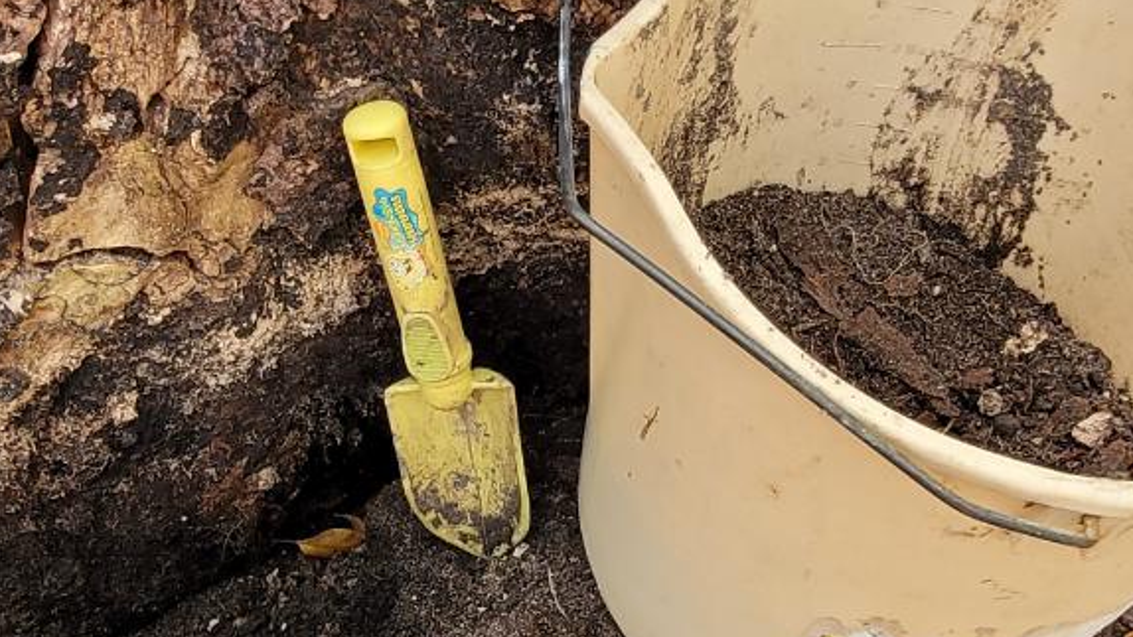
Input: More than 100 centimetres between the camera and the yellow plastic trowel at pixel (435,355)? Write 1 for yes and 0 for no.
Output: 0
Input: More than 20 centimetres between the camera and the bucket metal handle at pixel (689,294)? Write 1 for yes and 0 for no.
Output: 1
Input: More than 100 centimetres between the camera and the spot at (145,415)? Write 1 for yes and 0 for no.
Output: 0
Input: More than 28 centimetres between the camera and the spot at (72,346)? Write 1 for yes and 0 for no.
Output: 1
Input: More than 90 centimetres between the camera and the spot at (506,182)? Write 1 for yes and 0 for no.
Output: 0
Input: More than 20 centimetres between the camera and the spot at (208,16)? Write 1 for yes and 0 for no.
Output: 1
